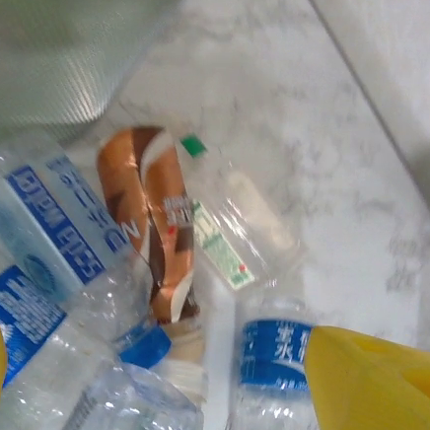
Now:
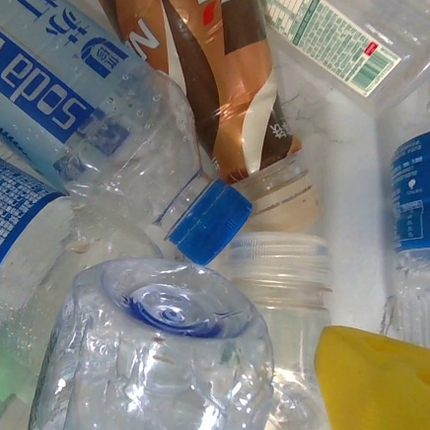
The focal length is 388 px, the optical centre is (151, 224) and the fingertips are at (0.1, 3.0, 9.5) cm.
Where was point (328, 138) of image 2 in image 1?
[211, 306]
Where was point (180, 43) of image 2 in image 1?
[152, 240]
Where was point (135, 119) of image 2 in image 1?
[124, 280]
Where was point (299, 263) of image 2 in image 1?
[192, 382]
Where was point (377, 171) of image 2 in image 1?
[233, 332]
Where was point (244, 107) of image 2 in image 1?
[176, 283]
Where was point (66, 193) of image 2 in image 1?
[74, 314]
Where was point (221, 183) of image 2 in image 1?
[157, 326]
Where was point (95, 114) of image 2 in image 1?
[104, 272]
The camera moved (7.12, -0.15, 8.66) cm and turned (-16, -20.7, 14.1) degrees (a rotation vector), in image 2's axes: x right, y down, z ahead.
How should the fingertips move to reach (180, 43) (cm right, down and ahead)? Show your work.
Match in image 1: (152, 240)
Lens distortion: small
Corrected for the turn = (152, 240) rotated by (16, 20.7, -14.1) degrees = (290, 107)
Disparity in x = 290 - 180 = 110 px
Pixels from centre = 290 - 151 = 139 px
Depth = (focal length * move right - pixels from centre * move ahead) / disparity = (388 * 7.12 - 139 * 8.66) / 110 = (2762.56 - 1203.74) / 110 = 1558.82 / 110 = 14.2 cm
Right of the camera = (x - centre x) * depth / focal length = (180 - 151) * 14.2 / 388 = 1.1 cm
Down from the camera = (y - centre y) * depth / focal length = (43 - 224) * 14.2 / 388 = -6.6 cm
Offset = (right, down, depth) - fingertips = (1.1, -6.6, 14.2) - (0.1, 3.0, 9.5) = (1.0, -9.6, 4.7) cm
Between the fingers? no
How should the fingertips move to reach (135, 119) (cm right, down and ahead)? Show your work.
Match in image 1: (124, 280)
Lens distortion: small
Corrected for the turn = (124, 280) rotated by (16, 20.7, -14.1) degrees = (268, 158)
Disparity in x = 268 - 135 = 133 px
Pixels from centre = 268 - 151 = 117 px
Depth = (focal length * move right - pixels from centre * move ahead) / disparity = (388 * 7.12 - 117 * 8.66) / 133 = (2762.56 - 1013.22) / 133 = 1749.34 / 133 = 13.2 cm
Right of the camera = (x - centre x) * depth / focal length = (135 - 151) * 13.2 / 388 = -0.5 cm
Down from the camera = (y - centre y) * depth / focal length = (119 - 224) * 13.2 / 388 = -3.6 cm
Offset = (right, down, depth) - fingertips = (-0.5, -3.6, 13.2) - (0.1, 3.0, 9.5) = (-0.6, -6.6, 3.7) cm
Between the fingers? no
